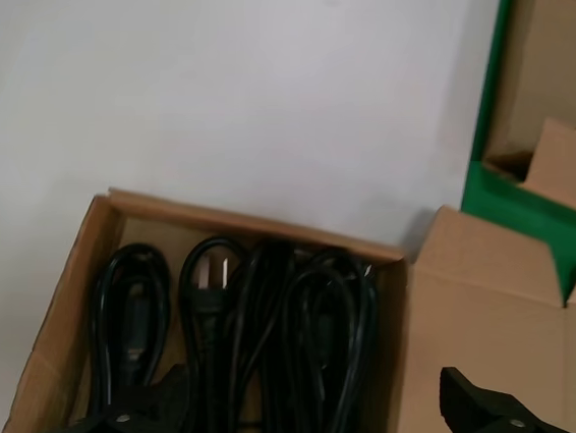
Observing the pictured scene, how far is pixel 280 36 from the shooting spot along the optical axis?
12.06 inches

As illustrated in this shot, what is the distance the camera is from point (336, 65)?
31.2cm

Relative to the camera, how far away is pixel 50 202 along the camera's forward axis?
25.7cm

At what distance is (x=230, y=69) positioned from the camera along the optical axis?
294 millimetres

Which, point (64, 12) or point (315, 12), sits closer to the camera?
point (64, 12)

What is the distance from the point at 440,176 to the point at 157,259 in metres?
0.221

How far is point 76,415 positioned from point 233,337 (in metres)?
0.109

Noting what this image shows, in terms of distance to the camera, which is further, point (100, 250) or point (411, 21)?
point (411, 21)

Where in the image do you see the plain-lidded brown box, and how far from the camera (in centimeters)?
(54,345), 21.3 centimeters

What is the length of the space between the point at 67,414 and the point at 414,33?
374 millimetres

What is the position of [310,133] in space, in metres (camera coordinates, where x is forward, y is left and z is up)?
(0.299, -0.017, 0.062)

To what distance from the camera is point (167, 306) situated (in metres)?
0.244

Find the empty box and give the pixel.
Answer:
(555, 67)

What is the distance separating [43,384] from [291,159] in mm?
203

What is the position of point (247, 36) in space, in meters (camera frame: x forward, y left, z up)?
(0.301, 0.031, 0.137)

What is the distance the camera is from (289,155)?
0.293 meters

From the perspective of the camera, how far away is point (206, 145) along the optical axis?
28.3 centimetres

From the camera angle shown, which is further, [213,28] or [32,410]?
[213,28]

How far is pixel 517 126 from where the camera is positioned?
34.0cm
